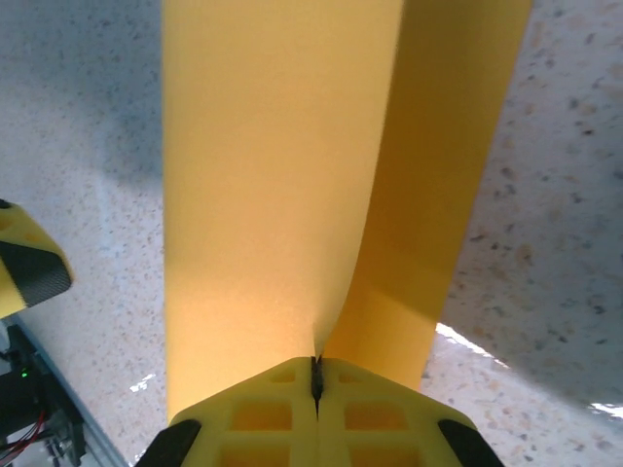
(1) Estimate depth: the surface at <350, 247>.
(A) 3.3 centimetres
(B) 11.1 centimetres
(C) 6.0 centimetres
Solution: B
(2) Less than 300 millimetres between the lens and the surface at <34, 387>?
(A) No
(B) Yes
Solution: A
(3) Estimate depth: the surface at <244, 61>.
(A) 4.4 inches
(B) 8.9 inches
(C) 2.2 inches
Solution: A
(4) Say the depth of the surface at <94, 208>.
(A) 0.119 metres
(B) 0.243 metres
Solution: B
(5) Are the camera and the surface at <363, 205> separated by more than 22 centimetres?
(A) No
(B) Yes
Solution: A
